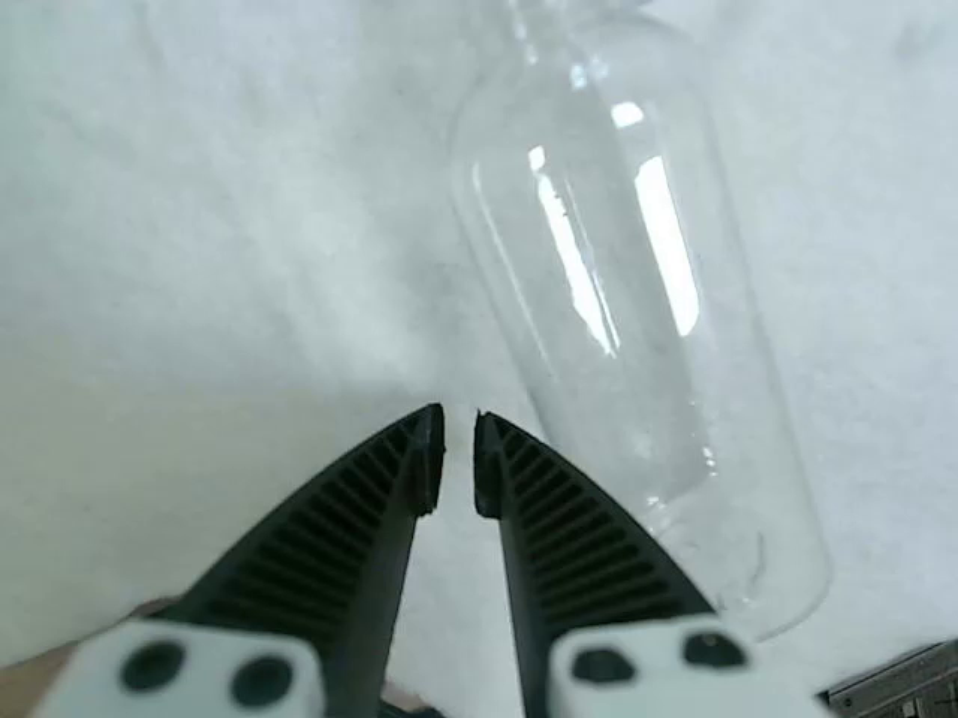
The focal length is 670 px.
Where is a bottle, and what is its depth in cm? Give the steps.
Location: (590, 193)
Edges: (512, 351), (749, 288)
Apparent span = sqrt((749 - 512)^2 + (351 - 288)^2) = 245 px
Physical span ≈ 5.5 cm
Depth = focal length * physical span / apparent span = 670 * 5.5 / 245 = 15.0 cm
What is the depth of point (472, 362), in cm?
14.4
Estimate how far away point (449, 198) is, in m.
0.134
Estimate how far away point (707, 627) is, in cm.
8.1
